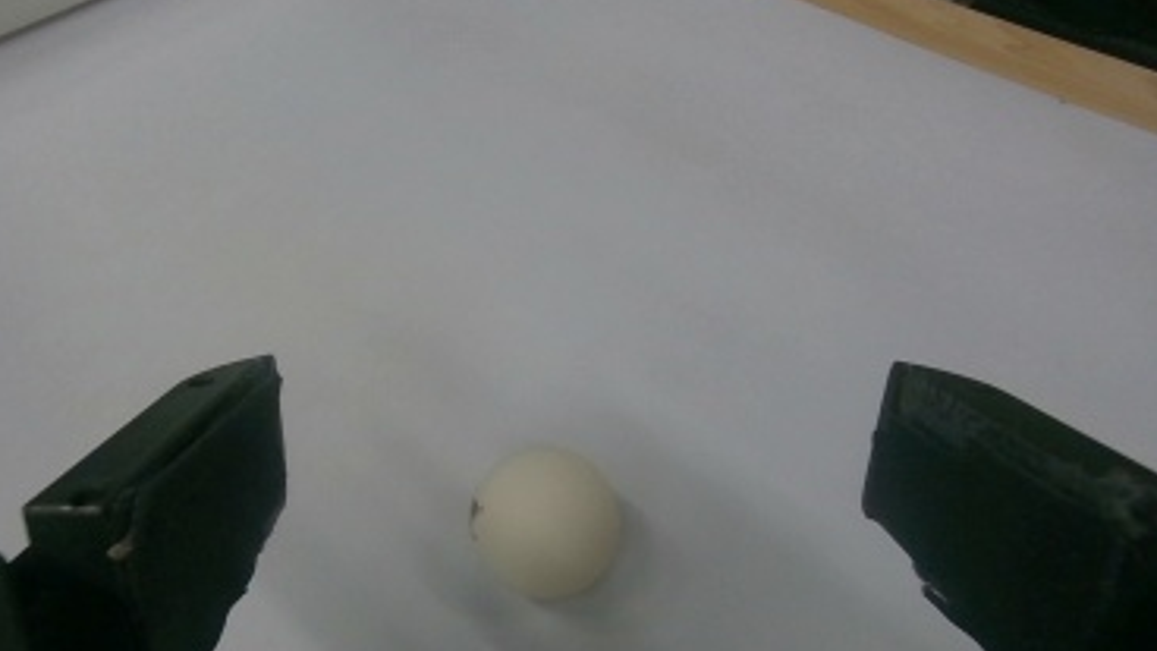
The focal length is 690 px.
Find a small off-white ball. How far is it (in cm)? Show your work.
Pixel: (548, 523)
Opposite edges: (495, 470), (601, 576)
Apparent size = sqrt((601 - 495)^2 + (576 - 470)^2) = 150 px
Real size ≈ 3.8 cm
Distance from the camera = focal length * real size / apparent size = 690 * 3.8 / 150 = 17.5 cm
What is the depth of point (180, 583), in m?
0.07
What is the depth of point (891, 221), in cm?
28.0
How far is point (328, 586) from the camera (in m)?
0.19
